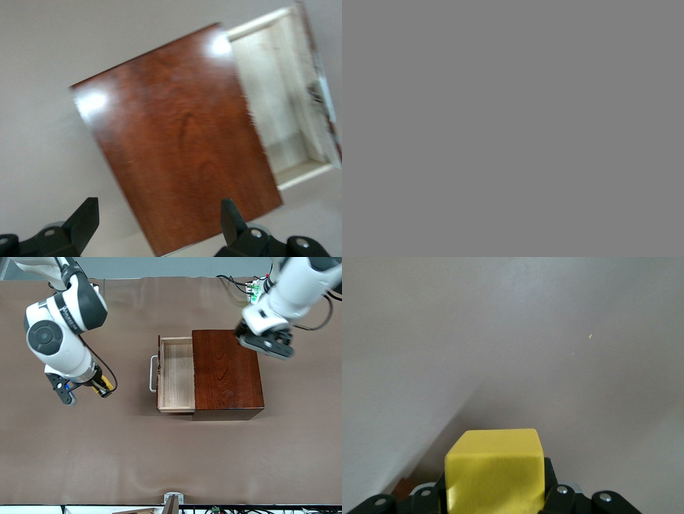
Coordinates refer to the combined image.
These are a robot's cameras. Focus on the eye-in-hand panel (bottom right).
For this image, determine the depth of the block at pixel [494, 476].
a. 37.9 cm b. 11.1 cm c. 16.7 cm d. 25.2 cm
b
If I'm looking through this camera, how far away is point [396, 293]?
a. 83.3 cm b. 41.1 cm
b
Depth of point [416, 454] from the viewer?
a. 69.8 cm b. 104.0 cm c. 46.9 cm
c
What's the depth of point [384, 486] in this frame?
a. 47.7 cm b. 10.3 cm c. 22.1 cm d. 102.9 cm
a
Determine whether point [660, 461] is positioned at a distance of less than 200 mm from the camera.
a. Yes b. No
b
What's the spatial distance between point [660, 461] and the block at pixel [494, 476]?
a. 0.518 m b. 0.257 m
a
